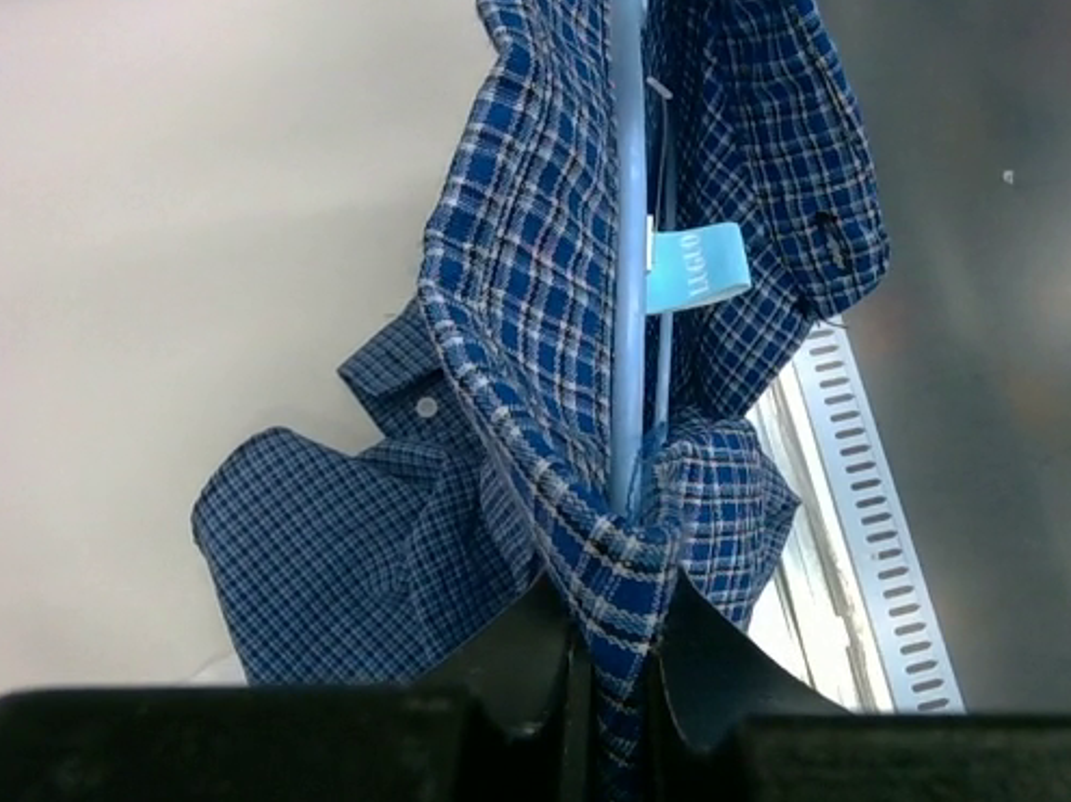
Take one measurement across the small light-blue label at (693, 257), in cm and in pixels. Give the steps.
Actual size ≈ 1.4 cm
Edge pixels: (689, 230), (700, 305)
Size in the image = sqrt((700 - 689)^2 + (305 - 230)^2) = 76 px
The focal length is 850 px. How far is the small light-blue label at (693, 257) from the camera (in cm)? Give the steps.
Distance = focal length * actual size / size in the image = 850 * 1.4 / 76 = 15.7 cm
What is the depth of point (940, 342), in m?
0.538
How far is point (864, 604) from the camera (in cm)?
49.6
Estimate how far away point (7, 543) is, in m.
0.499
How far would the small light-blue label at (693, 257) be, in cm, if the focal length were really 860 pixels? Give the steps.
Distance = focal length * actual size / size in the image = 860 * 1.4 / 76 = 15.8 cm
